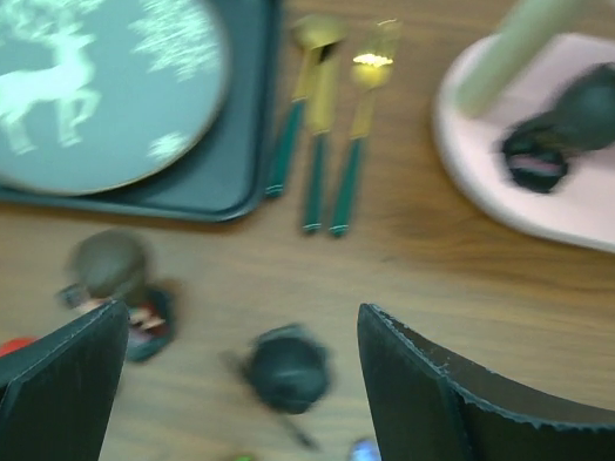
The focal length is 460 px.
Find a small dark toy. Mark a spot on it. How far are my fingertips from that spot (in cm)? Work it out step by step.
Where the fingertips would meet: pixel (241, 314), depth ≈ 14.8 cm
Small dark toy: pixel (286, 366), depth ≈ 22.3 cm
Ahead = object depth − fingertip depth = 22.3 − 14.8 = 7.5 cm
Right of the fingertips ≈ 1.8 cm
Down from the fingertips ≈ 3.8 cm
Distance = √(ahead² + right² + down²) = √(7.5² + 1.8² + 3.8²) = 8.6 cm
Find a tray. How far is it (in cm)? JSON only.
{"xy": [250, 182], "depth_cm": 34.5}
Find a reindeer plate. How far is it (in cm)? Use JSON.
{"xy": [78, 70], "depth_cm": 35.8}
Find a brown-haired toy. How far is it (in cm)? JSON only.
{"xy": [113, 282], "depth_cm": 23.1}
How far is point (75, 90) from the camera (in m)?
0.35
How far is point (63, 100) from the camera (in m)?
0.35
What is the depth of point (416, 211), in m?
0.35
